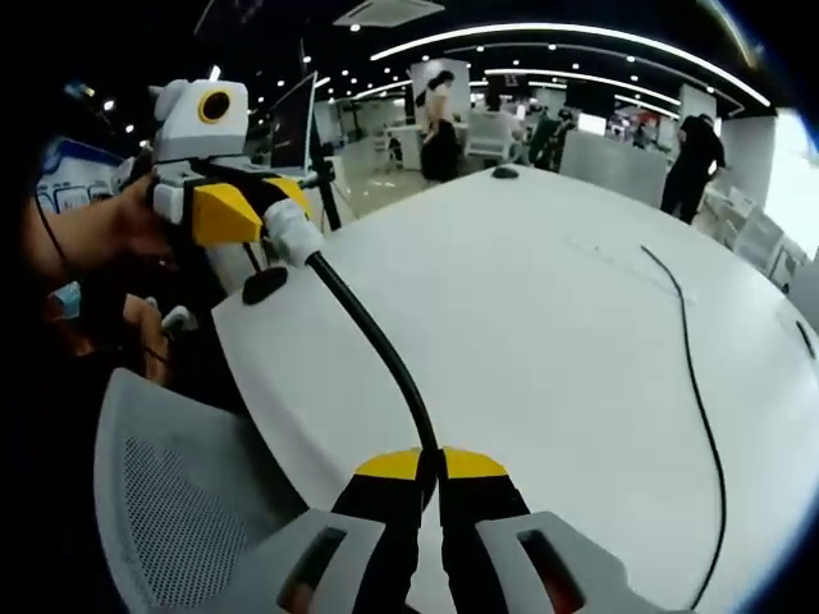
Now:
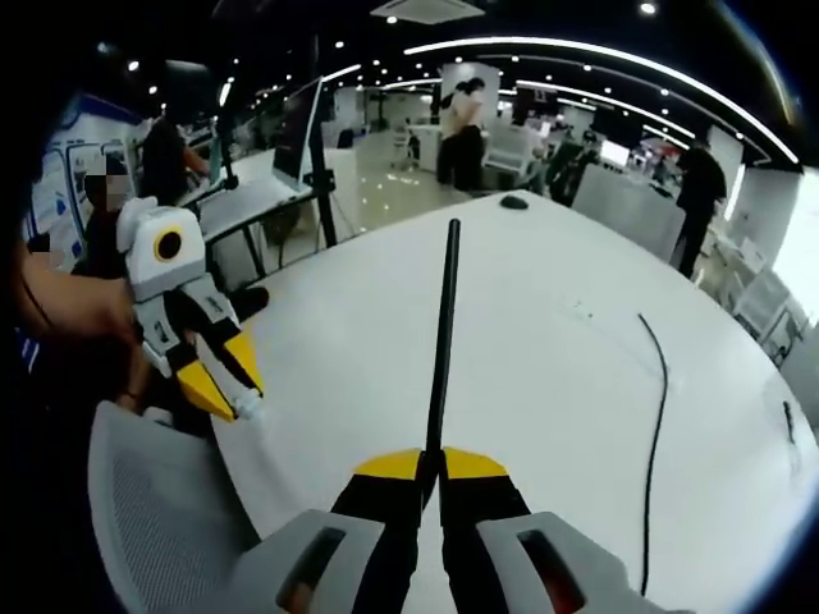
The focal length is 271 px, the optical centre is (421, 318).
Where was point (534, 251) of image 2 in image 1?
[532, 207]
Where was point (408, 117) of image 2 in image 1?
[384, 122]
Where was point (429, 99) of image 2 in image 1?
[401, 102]
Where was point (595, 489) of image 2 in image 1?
[646, 389]
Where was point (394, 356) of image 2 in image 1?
[423, 297]
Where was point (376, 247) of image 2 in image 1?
[384, 221]
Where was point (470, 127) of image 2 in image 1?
[447, 121]
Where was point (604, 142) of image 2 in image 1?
[580, 116]
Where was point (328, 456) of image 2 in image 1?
[372, 395]
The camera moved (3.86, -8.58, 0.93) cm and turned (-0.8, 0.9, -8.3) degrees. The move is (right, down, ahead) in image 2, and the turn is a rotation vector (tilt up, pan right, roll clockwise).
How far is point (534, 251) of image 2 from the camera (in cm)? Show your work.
Match in image 1: (532, 207)
Lens distortion: too large to triangulate
Depth by eye ≈ 60.1 cm
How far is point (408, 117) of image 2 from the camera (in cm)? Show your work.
Match in image 1: (384, 122)
Lens distortion: too large to triangulate
Depth by eye ≈ 445.3 cm
